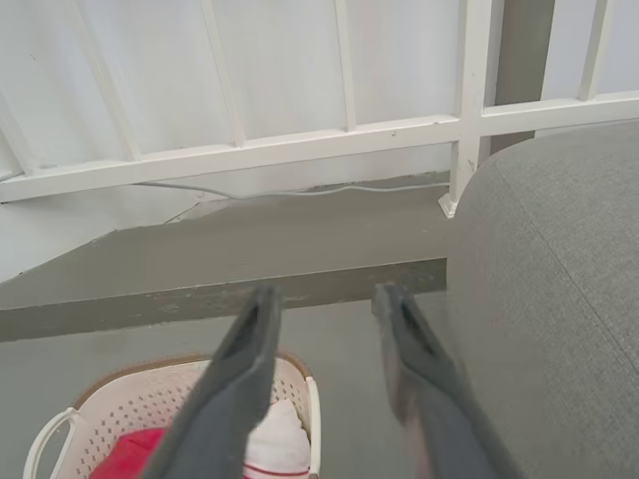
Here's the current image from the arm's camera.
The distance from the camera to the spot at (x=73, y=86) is 827 millimeters.
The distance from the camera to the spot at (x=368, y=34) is 906 millimeters.
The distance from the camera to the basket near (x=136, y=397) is 529 millimeters.
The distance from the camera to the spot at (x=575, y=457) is 252 millimeters.
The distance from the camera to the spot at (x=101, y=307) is 763 millimeters.
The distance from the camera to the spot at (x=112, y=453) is 494 millimeters.
